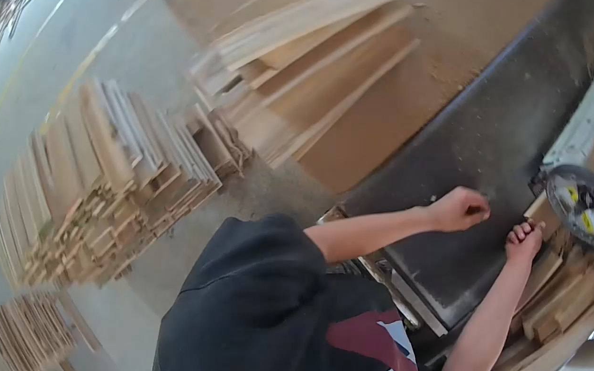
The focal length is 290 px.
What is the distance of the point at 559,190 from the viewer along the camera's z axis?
45.0 centimetres

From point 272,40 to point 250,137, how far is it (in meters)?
0.20

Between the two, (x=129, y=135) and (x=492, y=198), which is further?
(x=129, y=135)

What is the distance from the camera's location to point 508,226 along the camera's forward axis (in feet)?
1.76

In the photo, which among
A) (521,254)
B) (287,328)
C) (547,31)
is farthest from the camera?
(547,31)

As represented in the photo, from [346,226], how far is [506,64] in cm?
56.4

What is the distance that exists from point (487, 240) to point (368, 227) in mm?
331

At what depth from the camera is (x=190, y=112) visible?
1403 mm

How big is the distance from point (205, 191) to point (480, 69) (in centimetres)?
116.3

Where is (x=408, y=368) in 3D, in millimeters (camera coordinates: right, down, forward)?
(115, 198, 251)

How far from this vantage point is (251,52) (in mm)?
502

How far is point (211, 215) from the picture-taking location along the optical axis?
1.48 meters

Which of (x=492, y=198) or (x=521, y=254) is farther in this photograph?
(x=492, y=198)

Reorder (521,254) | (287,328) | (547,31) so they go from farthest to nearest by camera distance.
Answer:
(547,31) → (521,254) → (287,328)

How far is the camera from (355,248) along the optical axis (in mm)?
442

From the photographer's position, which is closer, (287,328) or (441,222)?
(287,328)

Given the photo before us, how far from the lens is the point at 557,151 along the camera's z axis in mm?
451

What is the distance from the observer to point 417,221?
1.586 ft

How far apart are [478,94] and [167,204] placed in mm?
1124

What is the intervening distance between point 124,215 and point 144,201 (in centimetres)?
13.0

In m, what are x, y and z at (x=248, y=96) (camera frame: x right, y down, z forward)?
(-0.102, -0.184, 0.579)

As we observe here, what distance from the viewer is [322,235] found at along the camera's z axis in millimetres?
424

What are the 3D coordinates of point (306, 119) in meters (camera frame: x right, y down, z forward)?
(0.018, -0.131, 0.574)
